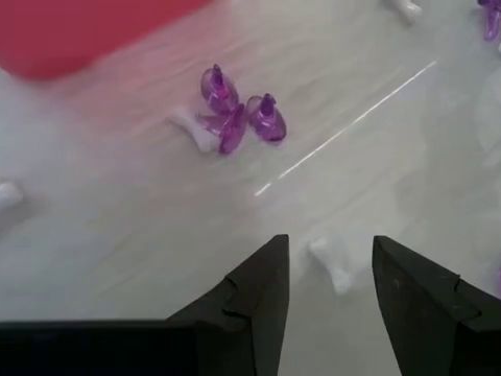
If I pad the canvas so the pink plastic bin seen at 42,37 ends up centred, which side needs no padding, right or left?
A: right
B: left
A
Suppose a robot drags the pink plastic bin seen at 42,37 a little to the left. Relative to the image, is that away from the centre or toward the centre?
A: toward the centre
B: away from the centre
B
